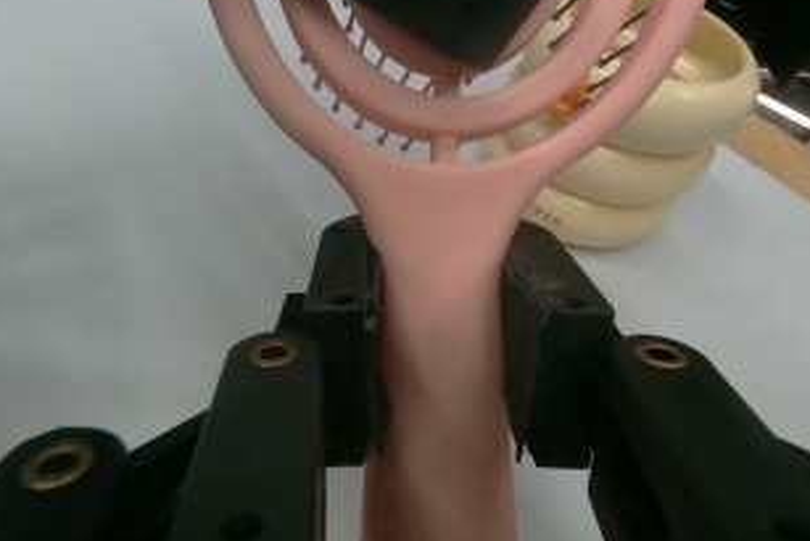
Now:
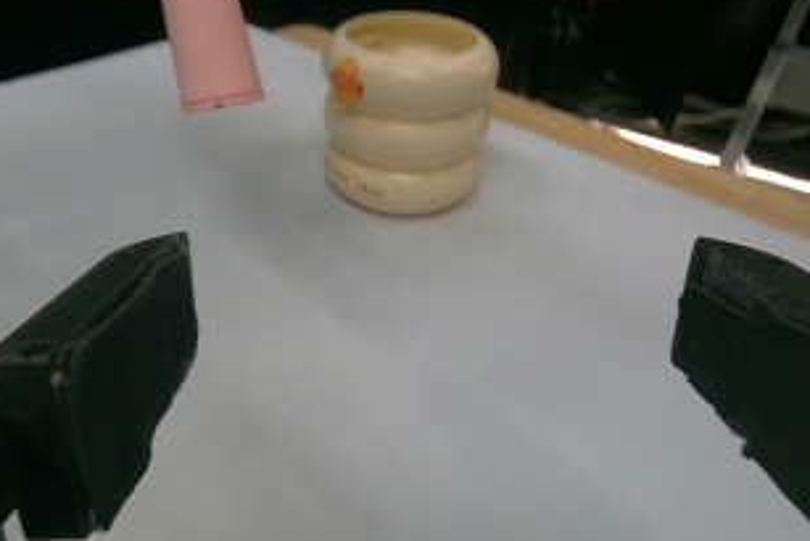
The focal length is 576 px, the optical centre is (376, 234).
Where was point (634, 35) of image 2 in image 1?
out of view
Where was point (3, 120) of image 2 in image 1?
[98, 7]
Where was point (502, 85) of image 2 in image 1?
hidden
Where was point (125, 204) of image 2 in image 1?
[245, 165]
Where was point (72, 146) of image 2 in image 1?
[180, 63]
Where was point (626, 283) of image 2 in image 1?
out of view
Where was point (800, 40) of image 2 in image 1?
out of view
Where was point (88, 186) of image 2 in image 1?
[200, 128]
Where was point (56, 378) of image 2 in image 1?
on the gripper
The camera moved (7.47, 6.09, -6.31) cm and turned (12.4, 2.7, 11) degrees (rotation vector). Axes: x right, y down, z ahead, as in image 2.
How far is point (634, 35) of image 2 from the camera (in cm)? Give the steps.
Same point in image 1: out of view, so can't triangulate
Depth by eye ≈ 194.5 cm
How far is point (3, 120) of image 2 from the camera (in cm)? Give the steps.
Same point in image 1: (98, 7)
Lens distortion: small
Without the rotation = (98, 7) rotated by (-12.4, -2.7, -11) degrees = (53, 194)
Shift in y = 194 - 120 = 74 px
Pixels from centre = 194 - 234 = -40 px
Depth = (focal length · move down - pixels from centre · move ahead) / shift = (576 · 6.09 - (-40) · (-6.31)) / 74 = (3507.84 - 252.4) / 74 = 3255.44 / 74 = 44.0 cm
